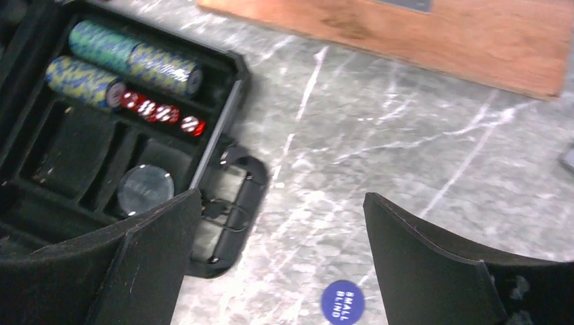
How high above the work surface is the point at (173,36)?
About 47 mm.
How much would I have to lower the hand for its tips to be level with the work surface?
About 188 mm.
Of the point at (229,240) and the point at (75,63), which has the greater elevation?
The point at (75,63).
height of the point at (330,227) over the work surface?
About 0 mm.
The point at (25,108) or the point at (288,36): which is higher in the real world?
The point at (25,108).
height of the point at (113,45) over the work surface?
About 47 mm.
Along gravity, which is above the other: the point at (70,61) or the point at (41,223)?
The point at (70,61).
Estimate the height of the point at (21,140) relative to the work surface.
About 35 mm.
